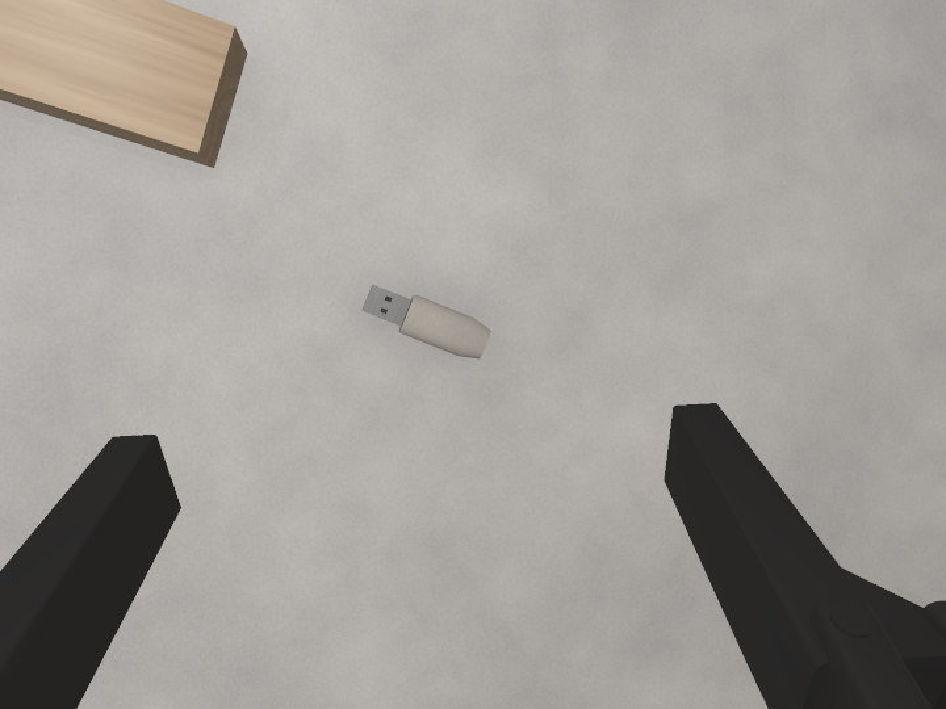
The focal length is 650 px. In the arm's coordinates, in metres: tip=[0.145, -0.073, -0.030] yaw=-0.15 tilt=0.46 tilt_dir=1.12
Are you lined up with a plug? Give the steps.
Plug: at (430, 322)
Going straight down, the gripper lands at: (401, 409)
Gap right in the picture ~ 0.008 m
Gap up in the picture ~ 0.026 m
Picture right, in the arm's axes = (cos(yaw), sin(yaw)) = (cos(-0.15), sin(-0.15)) = (0.989, -0.149)
Picture up, in the arm's axes = (-sin(yaw), cos(yaw)) = (0.149, 0.989)
Move = gap right * picture right + gap up * picture up = 0.008 * (0.989, -0.149) + 0.026 * (0.149, 0.989) = (0.012, 0.025) m
Target = tip + move = (0.145, -0.073) + (0.012, 0.025) = (0.157, -0.048) m
Distance to move = sqrt(0.012**2 + 0.025**2) = 0.028 m
Lined up (within 0.02 m)? 0.028 >= 0.02, so no
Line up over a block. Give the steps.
Block: at (124, 70)
Going straight down, the gripper lands at: (401, 409)
Gap right in the picture ~ -0.064 m
Gap up in the picture ~ 0.094 m
Picture right, in the arm's axes = (cos(yaw), sin(yaw)) = (cos(-0.15), sin(-0.15)) = (0.989, -0.149)
Picture up, in the arm's axes = (-sin(yaw), cos(yaw)) = (0.149, 0.989)
Move = gap right * picture right + gap up * picture up = -0.064 * (0.989, -0.149) + 0.094 * (0.149, 0.989) = (-0.049, 0.103) m
Target = tip + move = (0.145, -0.073) + (-0.049, 0.103) = (0.096, 0.030) m
Distance to move = sqrt((-0.049)**2 + 0.103**2) = 0.114 m
Lined up before moving (within 0.02 m)? 0.114 >= 0.02, so no
